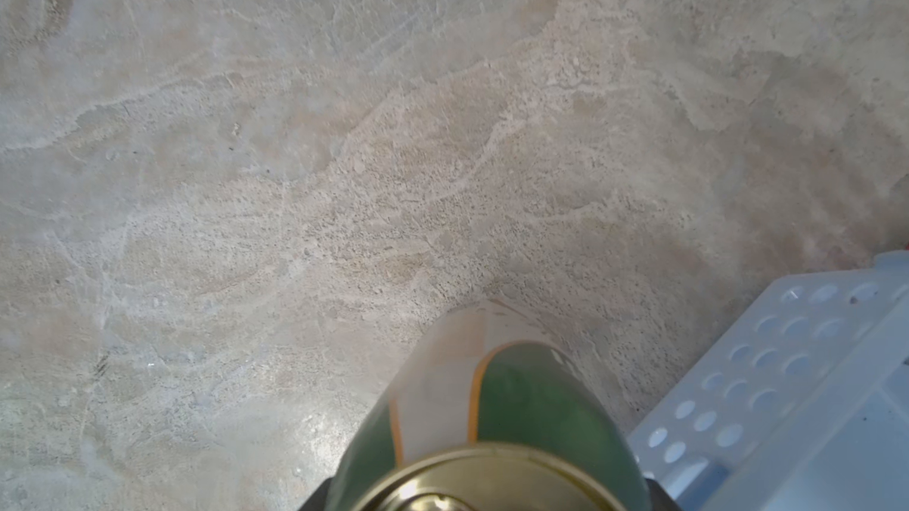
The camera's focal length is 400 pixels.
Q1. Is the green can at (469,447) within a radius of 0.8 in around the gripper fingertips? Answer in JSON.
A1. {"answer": false}

